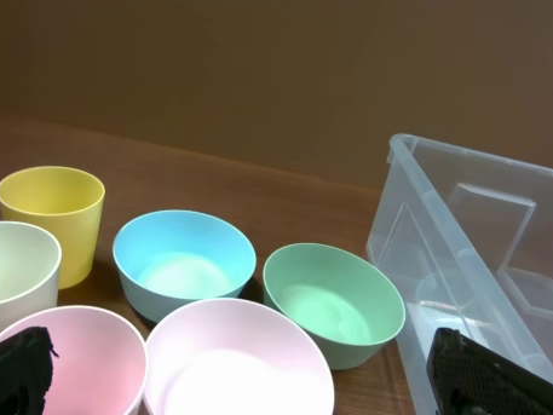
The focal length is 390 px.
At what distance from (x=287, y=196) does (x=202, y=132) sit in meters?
0.171

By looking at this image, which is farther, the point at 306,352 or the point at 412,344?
the point at 412,344

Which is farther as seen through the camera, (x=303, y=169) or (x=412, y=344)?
(x=303, y=169)

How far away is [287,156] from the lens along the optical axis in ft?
2.040

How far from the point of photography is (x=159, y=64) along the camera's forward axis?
0.553 m

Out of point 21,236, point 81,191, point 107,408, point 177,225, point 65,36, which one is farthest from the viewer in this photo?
point 65,36

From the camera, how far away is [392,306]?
34.1 cm

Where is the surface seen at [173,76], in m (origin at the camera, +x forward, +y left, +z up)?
(0.562, 0.150, 0.191)

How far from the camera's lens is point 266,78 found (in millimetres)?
564

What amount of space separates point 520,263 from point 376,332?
0.852 ft

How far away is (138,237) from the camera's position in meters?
0.343

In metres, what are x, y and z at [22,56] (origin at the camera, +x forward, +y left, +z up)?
(0.544, 0.373, 0.223)

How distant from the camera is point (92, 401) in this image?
0.222m

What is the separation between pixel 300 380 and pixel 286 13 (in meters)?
0.456

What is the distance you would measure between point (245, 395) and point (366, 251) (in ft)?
0.856

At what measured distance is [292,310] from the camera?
0.357 meters

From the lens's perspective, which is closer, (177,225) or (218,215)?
(177,225)

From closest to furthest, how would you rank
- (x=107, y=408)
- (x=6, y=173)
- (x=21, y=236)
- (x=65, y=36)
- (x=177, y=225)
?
(x=107, y=408) → (x=21, y=236) → (x=177, y=225) → (x=6, y=173) → (x=65, y=36)

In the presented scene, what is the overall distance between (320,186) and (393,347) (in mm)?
299

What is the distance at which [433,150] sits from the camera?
426 millimetres

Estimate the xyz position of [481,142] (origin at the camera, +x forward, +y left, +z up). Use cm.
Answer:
(61.2, -30.4, 9.8)

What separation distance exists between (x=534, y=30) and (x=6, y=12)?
0.715 m

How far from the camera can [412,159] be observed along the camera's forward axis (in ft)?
1.255
